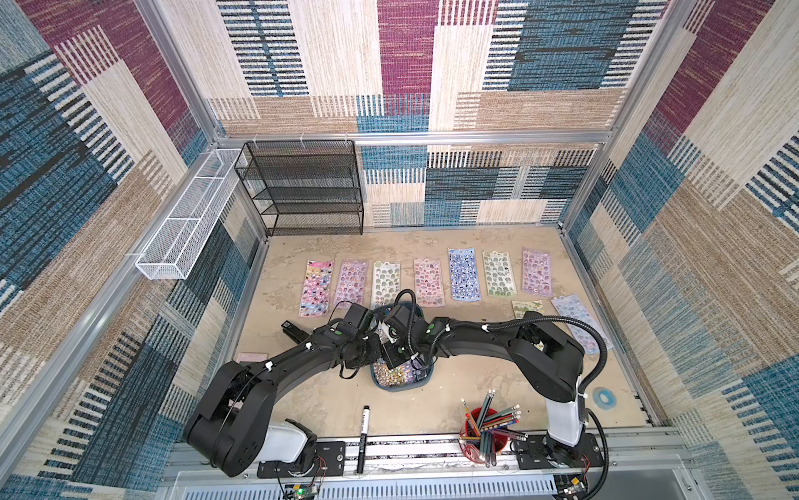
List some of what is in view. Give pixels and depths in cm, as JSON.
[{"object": "black wire shelf rack", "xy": [294, 187], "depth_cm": 112.1}, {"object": "white wire mesh basket", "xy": [177, 245], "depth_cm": 72.8}, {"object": "red pencil cup", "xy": [484, 433], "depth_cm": 72.5}, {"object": "pink calculator", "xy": [241, 356], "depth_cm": 90.0}, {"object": "aluminium base rail", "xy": [440, 461], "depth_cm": 74.7}]
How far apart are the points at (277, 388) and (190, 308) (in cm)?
53.0
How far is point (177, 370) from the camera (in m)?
0.794
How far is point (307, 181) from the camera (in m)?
1.102
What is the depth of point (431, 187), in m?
1.135
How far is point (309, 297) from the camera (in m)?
1.035
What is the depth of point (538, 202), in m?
1.196
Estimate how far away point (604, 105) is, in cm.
90.8
